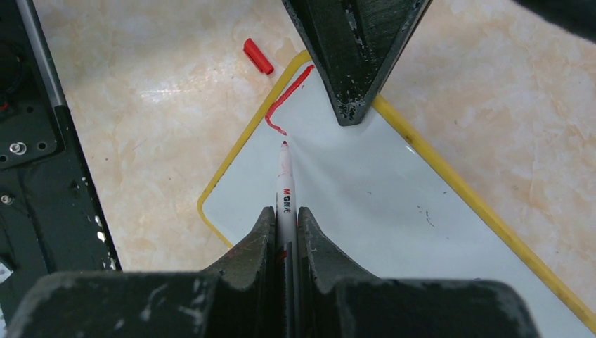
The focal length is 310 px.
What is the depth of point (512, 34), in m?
0.35
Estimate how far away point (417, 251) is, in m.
0.19
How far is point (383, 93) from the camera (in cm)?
33.9
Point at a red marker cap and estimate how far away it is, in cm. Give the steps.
Location: (253, 52)
Edges: (245, 42), (270, 73)
Span in the image = sqrt((270 - 245)**2 + (73 - 42)**2) = 40 px
True span ~ 4.2 cm
Distance = focal length * true span / span in the image = 310 * 4.2 / 40 = 32.5 cm
